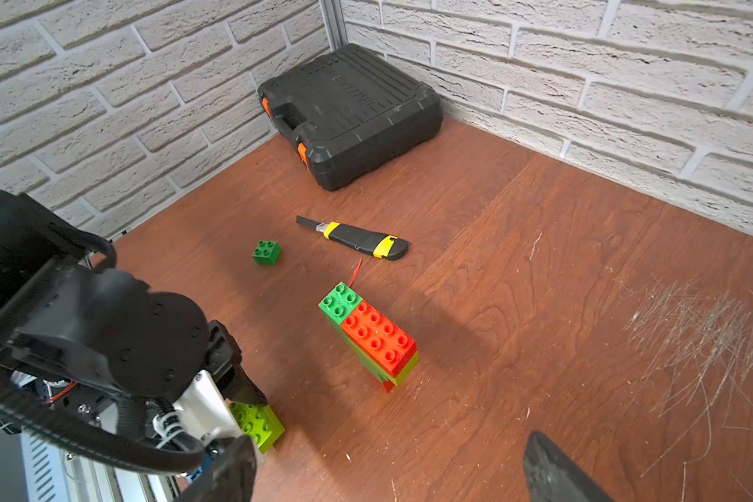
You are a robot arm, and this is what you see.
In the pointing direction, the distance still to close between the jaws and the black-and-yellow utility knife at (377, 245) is 15 in.
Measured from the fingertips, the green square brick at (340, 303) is 8 in away.
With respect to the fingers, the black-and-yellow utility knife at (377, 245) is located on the left.
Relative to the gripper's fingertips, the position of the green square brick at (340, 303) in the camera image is higher.
